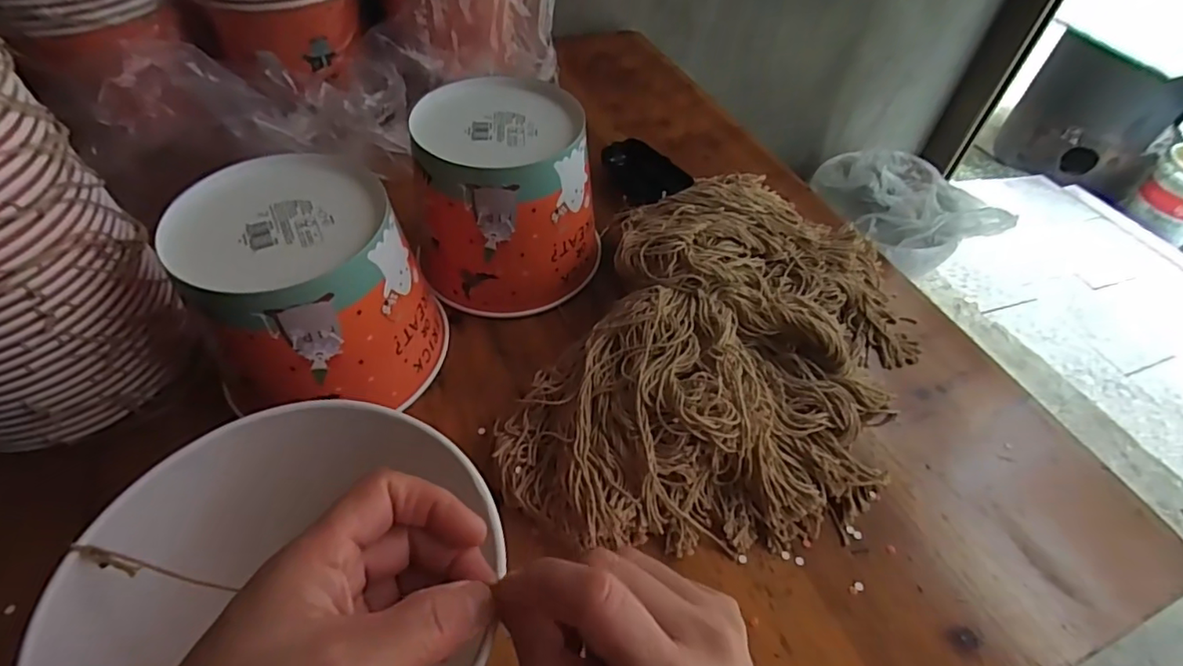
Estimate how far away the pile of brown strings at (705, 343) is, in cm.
41.9
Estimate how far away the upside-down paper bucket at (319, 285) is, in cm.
39.2
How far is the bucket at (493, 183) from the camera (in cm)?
46.8
